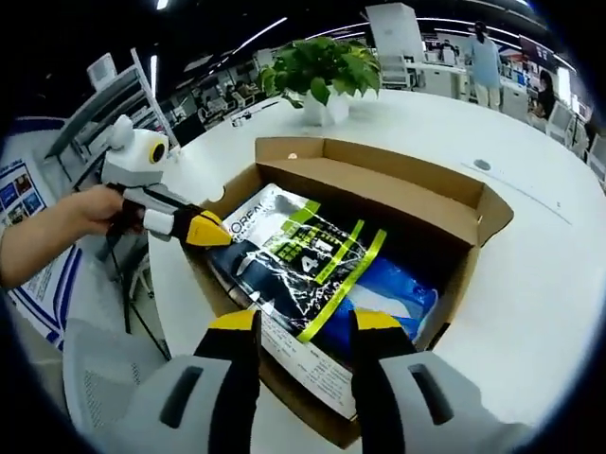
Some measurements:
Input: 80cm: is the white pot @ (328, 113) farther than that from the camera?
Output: no
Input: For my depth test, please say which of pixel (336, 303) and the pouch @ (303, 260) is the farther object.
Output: Farther: the pouch @ (303, 260)
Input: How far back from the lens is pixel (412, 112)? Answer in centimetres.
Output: I'd estimate 50.2cm.
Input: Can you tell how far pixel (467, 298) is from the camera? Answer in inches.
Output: Maybe 5.8in.
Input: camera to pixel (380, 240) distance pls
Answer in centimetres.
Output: About 16.4cm.
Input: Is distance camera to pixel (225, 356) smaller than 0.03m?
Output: no
